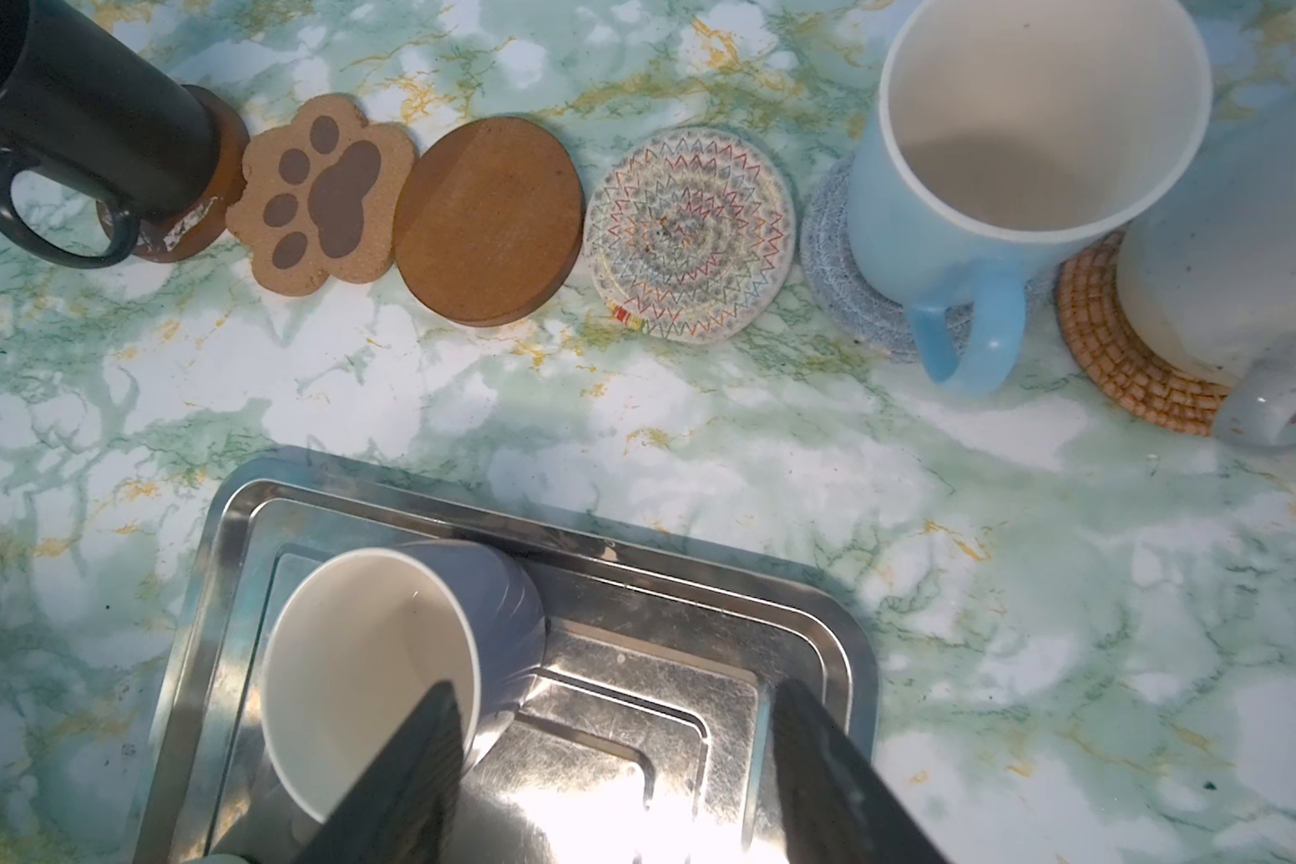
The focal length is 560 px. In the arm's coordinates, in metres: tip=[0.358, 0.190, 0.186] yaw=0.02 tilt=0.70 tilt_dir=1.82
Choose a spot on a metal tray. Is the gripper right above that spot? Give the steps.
Metal tray: at (678, 624)
Where the gripper would land: (669, 594)
Error right in the image ≈ 0.004 m
Error up in the image ≈ -0.013 m
Image right, in the arm's axes = (cos(yaw), sin(yaw)) = (cos(0.02), sin(0.02)) = (1.000, 0.020)
Image up, in the arm's axes = (-sin(yaw), cos(yaw)) = (-0.020, 1.000)
Move = error right × image right + error up × image up = 0.004 × (1.000, 0.020) + (-0.013) × (-0.020, 1.000) = (0.004, -0.013) m
New position = tip + move = (0.358, 0.190) + (0.004, -0.013) = (0.362, 0.177) m
Distance to move = √(0.004² + (-0.013)²) = 0.014 m
Lined up (within 0.02 m)? 0.014 < 0.02, so yes
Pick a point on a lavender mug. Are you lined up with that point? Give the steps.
Lavender mug: at (505, 614)
Where the gripper would land: (669, 594)
Error right in the image ≈ -0.062 m
Error up in the image ≈ -0.004 m
Image right, in the arm's axes = (cos(yaw), sin(yaw)) = (cos(0.02), sin(0.02)) = (1.000, 0.020)
Image up, in the arm's axes = (-sin(yaw), cos(yaw)) = (-0.020, 1.000)
Move = error right × image right + error up × image up = -0.062 × (1.000, 0.020) + (-0.004) × (-0.020, 1.000) = (-0.062, -0.005) m
New position = tip + move = (0.358, 0.190) + (-0.062, -0.005) = (0.296, 0.185) m
Distance to move = √((-0.062)² + (-0.005)²) = 0.062 m
Lined up (within 0.02 m)? 0.062 ≥ 0.02, so no
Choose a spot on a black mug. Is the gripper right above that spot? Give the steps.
Black mug: at (53, 86)
Where the gripper would land: (669, 594)
Error right in the image ≈ -0.283 m
Error up in the image ≈ 0.218 m
Image right, in the arm's axes = (cos(yaw), sin(yaw)) = (cos(0.02), sin(0.02)) = (1.000, 0.020)
Image up, in the arm's axes = (-sin(yaw), cos(yaw)) = (-0.020, 1.000)
Move = error right × image right + error up × image up = -0.283 × (1.000, 0.020) + 0.218 × (-0.020, 1.000) = (-0.287, 0.212) m
New position = tip + move = (0.358, 0.190) + (-0.287, 0.212) = (0.071, 0.402) m
Distance to move = √((-0.287)² + 0.212²) = 0.357 m
Lined up (within 0.02 m)? 0.357 ≥ 0.02, so no
